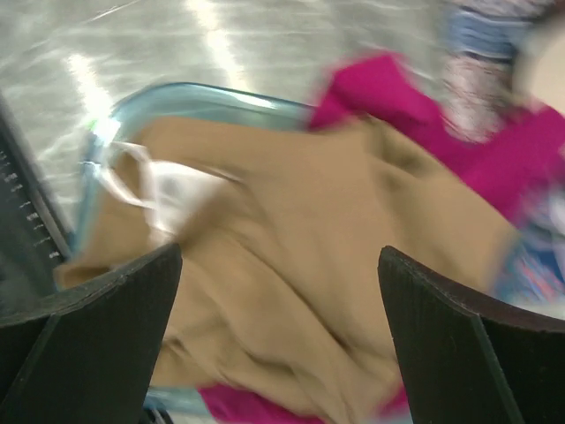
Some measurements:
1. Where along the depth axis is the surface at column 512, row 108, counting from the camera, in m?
0.368 metres
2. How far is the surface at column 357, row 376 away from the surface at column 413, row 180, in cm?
14.4 centimetres
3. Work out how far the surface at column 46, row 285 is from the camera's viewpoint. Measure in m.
0.336 metres
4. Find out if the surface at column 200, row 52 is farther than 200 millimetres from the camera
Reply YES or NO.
YES
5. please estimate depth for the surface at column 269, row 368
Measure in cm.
24.1 centimetres
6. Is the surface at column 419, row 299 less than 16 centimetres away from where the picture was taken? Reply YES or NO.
YES
